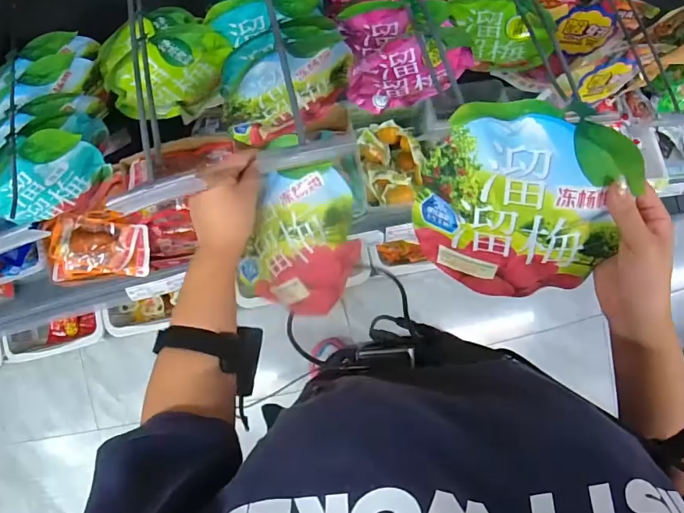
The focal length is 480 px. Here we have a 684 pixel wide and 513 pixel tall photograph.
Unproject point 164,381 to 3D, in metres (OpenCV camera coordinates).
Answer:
(-0.146, 0.100, 0.366)

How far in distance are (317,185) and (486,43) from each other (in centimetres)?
30.7

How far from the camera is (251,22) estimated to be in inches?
18.97

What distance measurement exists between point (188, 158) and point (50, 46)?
1.004 ft

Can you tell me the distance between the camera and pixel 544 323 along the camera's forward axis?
5.323 ft

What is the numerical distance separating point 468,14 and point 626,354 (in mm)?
423

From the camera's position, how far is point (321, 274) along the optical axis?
1.601 ft

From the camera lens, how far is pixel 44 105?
45.7 cm

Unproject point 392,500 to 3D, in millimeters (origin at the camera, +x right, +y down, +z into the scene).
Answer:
(23, 105, 188)

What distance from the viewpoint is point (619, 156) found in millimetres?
270

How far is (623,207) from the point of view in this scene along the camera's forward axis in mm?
281

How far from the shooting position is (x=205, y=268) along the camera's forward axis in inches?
16.66

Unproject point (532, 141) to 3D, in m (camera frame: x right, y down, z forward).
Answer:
(0.120, -0.075, 0.282)

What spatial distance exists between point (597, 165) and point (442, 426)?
19.7 centimetres

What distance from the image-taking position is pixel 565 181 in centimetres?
29.1

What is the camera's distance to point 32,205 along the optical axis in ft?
1.58
